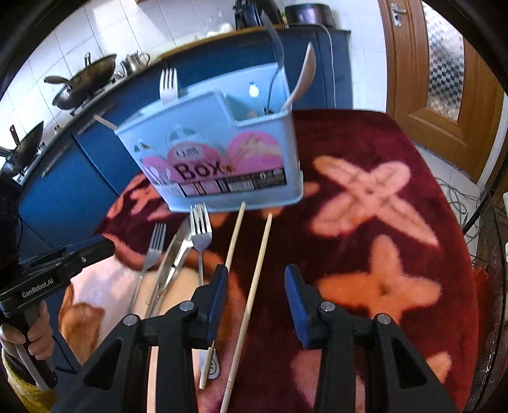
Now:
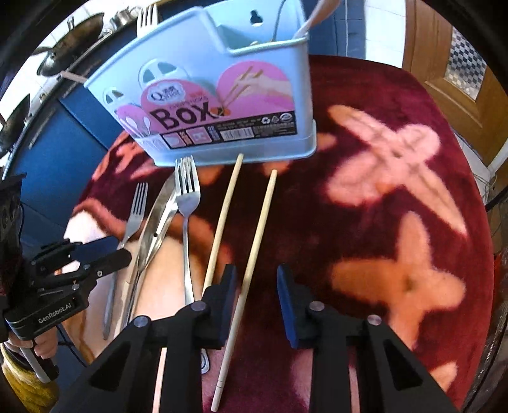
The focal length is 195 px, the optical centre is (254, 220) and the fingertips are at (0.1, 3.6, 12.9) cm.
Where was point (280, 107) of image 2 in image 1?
[273, 165]
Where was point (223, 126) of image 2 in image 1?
[230, 180]
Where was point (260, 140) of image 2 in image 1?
[258, 191]
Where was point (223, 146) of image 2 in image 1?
[229, 196]
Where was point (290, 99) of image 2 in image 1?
[280, 159]
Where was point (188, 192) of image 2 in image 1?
[202, 233]
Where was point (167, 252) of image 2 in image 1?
[185, 279]
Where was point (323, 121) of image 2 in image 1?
[308, 171]
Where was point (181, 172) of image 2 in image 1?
[195, 216]
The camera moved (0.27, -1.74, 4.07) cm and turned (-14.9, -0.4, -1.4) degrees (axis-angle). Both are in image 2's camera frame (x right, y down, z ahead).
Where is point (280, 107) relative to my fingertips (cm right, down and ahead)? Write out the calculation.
Same point in image 1: (273, 165)
Lens distortion: too large to triangulate
Estimated depth: about 11.9 cm
Right of the camera: about 1.8 cm
Down from the camera: about -7.9 cm
Offset = (right, down, depth) - fingertips = (1.8, -7.9, 11.9) - (0.1, 3.6, 12.9) = (1.7, -11.5, -1.0) cm
Between the fingers? no
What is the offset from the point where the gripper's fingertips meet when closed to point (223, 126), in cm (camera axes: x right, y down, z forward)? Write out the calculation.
Same point in image 1: (230, 180)
Lens distortion: small
Without the rotation = (230, 180) rotated by (14.9, 0.4, 1.4) degrees = (231, 122)
Disparity in x = 231 - 223 = 8 px, too small to triangulate
Estimated depth: about 13.9 cm
Right of the camera: about -2.4 cm
Down from the camera: about -7.3 cm
Offset = (right, down, depth) - fingertips = (-2.4, -7.3, 13.9) - (0.1, 3.6, 12.9) = (-2.5, -10.9, 1.0) cm
Between the fingers? no
